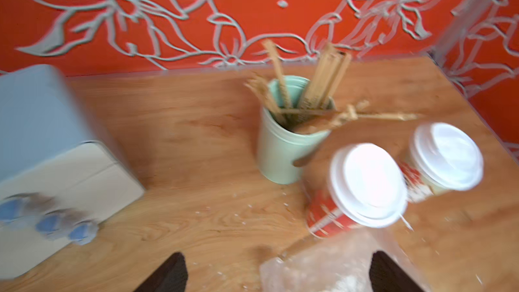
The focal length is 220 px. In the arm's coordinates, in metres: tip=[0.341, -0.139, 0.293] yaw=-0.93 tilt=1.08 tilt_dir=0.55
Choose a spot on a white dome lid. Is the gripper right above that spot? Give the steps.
White dome lid: at (445, 151)
Spot straight below the gripper: (245, 288)
Gap right in the image: about 0.224 m
Gap up in the image: about 0.128 m
Image right, in the arm's axes = (cos(yaw), sin(yaw)) = (cos(-0.93), sin(-0.93)) = (0.598, -0.802)
Image up, in the arm's axes = (-sin(yaw), cos(yaw)) = (0.802, 0.598)
Move = gap right * image right + gap up * image up = 0.224 * (0.598, -0.802) + 0.128 * (0.802, 0.598) = (0.237, -0.103) m
Goal = tip + move = (0.341, -0.139) + (0.237, -0.103) = (0.578, -0.242) m
Distance to move = sqrt(0.237^2 + (-0.103)^2) = 0.258 m
Lined up (within 0.02 m)? 0.258 >= 0.02, so no
